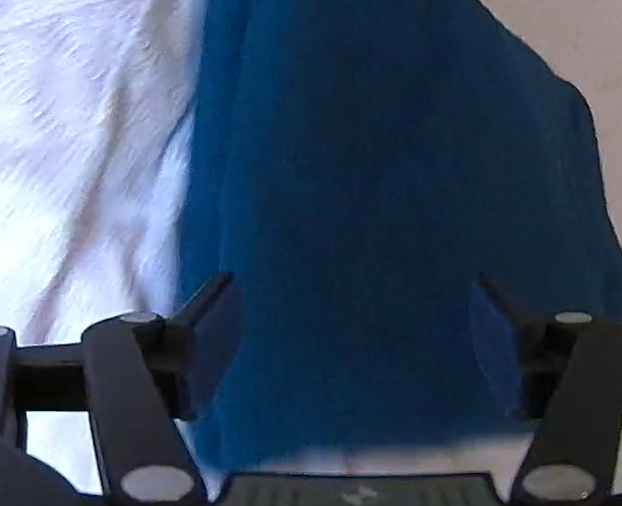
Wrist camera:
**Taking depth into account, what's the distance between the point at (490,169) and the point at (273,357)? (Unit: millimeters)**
Approximately 145 millimeters

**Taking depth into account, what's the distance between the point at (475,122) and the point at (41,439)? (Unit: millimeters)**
Approximately 231 millimeters

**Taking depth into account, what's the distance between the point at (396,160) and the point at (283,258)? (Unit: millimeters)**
Approximately 70 millimeters

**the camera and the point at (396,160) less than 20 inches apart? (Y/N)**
Y

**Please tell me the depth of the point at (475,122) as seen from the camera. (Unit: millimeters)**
Approximately 312 millimeters

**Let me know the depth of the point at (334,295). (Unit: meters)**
Approximately 0.262 meters

